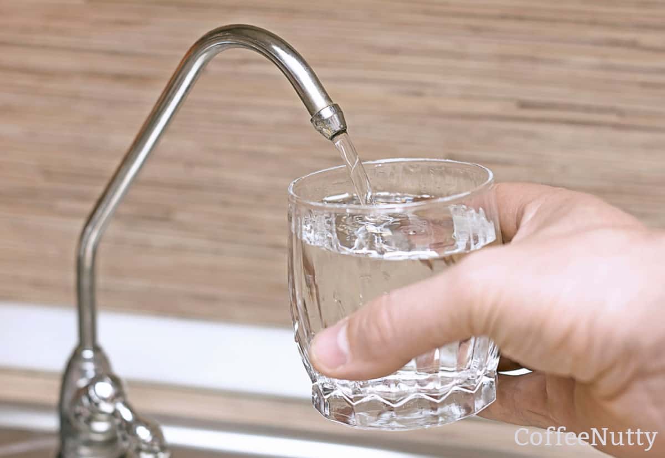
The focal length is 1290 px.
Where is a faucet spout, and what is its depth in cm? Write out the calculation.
Pixel: (162, 121)
Edge pixels: (76, 294), (284, 41)
Size in the image = sqrt((284 - 76)**2 + (294 - 41)**2) = 328 px
Actual size ~ 14.5 cm
Distance = focal length * actual size / size in the image = 1290 * 14.5 / 328 = 57.0 cm
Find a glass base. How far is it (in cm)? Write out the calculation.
Pixel: (405, 408)
Edge pixels: (317, 409), (492, 401)
Size in the image = sqrt((492 - 317)**2 + (409 - 401)**2) = 175 px
Actual size ~ 6.6 cm
Distance = focal length * actual size / size in the image = 1290 * 6.6 / 175 = 48.7 cm
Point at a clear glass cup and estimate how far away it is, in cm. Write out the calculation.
Pixel: (384, 264)
Edge pixels: (382, 161), (402, 428)
Size in the image = sqrt((402 - 382)**2 + (428 - 161)**2) = 268 px
Actual size ~ 9.9 cm
Distance = focal length * actual size / size in the image = 1290 * 9.9 / 268 = 47.7 cm
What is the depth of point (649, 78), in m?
0.70
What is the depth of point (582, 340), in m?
0.46
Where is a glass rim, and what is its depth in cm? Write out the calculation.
Pixel: (390, 205)
Edge pixels: (288, 195), (492, 178)
Size in the image = sqrt((492 - 288)**2 + (195 - 178)**2) = 205 px
Actual size ~ 7.3 cm
Distance = focal length * actual size / size in the image = 1290 * 7.3 / 205 = 45.9 cm
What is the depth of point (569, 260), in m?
0.45
